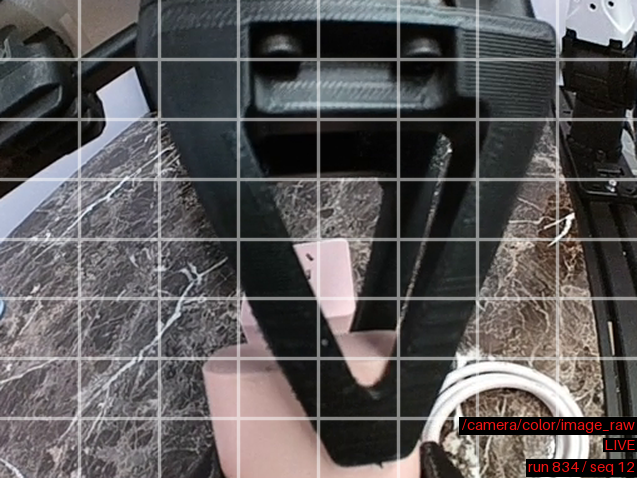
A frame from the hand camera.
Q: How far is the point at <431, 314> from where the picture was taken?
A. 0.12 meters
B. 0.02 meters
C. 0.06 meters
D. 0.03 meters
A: C. 0.06 meters
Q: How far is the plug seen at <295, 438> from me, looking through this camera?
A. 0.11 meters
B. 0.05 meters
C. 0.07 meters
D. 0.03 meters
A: C. 0.07 meters
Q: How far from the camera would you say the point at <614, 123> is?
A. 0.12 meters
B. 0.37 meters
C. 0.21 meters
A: B. 0.37 meters
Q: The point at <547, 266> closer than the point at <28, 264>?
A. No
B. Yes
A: B. Yes
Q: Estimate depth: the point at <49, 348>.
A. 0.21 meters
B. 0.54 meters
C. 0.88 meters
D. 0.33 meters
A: D. 0.33 meters
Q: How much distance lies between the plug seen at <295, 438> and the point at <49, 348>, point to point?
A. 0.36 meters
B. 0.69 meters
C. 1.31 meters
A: A. 0.36 meters
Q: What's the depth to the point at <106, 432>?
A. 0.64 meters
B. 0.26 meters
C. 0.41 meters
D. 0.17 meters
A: B. 0.26 meters
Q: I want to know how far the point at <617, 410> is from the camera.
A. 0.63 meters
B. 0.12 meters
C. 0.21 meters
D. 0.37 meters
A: C. 0.21 meters
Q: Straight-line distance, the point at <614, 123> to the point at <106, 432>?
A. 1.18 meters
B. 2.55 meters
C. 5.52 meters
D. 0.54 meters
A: D. 0.54 meters
